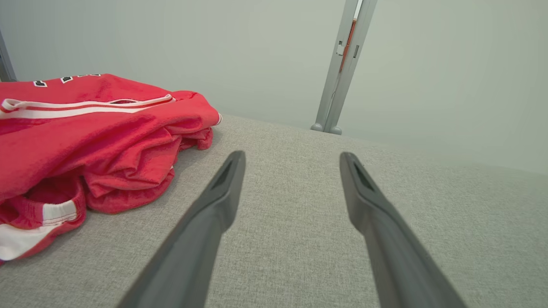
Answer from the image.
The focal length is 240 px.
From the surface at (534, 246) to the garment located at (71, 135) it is 51.3 centimeters.
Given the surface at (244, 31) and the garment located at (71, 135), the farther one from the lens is the surface at (244, 31).
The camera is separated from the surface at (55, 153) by 19.0 centimeters.
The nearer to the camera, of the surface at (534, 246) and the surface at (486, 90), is the surface at (534, 246).
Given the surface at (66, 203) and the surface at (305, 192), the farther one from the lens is the surface at (305, 192).
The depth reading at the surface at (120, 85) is 34.2 centimeters.
